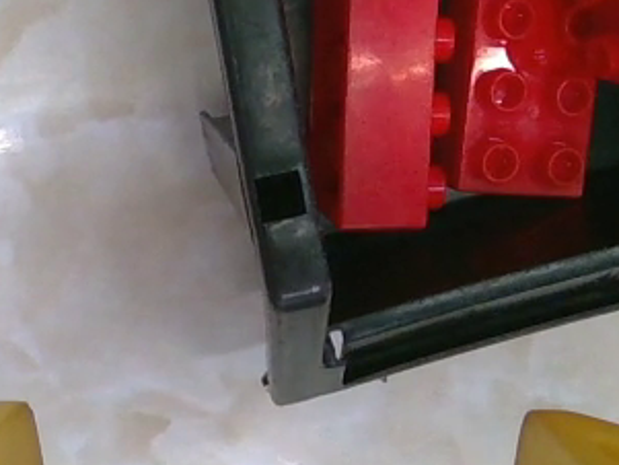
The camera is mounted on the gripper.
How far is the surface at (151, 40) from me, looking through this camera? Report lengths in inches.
7.3 in

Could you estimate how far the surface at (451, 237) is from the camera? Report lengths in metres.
0.188 m

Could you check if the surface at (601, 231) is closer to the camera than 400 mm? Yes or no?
yes

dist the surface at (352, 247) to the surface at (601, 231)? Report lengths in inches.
2.2 in

